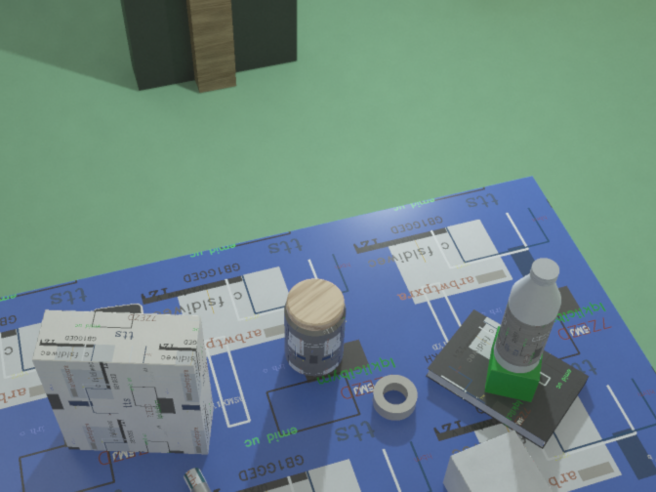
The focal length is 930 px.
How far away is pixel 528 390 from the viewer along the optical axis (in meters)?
1.151

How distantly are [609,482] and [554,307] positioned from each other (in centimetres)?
24.9

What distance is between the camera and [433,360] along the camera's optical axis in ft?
3.953

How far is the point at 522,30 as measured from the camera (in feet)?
9.365

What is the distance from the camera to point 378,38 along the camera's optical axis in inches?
110.73

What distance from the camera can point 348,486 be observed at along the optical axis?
1.112 m

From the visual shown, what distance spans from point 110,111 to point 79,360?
1.715 m

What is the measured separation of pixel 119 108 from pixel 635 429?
5.984 ft

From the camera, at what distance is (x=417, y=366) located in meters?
1.221

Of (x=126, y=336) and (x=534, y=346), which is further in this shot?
(x=534, y=346)

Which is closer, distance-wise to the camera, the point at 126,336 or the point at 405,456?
the point at 126,336

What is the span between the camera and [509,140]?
100.35 inches

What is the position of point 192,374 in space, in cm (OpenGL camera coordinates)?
(-14.4, -13.7, -98.7)

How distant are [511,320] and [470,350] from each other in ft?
0.506

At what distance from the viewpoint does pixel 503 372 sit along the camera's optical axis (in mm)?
1134

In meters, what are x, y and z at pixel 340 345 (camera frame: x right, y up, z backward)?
(0.016, -0.126, -1.177)

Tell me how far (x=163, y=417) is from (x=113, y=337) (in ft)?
0.419

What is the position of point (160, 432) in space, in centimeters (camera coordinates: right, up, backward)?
(-19.8, -22.1, -109.3)

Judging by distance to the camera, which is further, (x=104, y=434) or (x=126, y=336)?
(x=104, y=434)

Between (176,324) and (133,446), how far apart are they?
209 millimetres

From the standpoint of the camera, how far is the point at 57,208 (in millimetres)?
2349
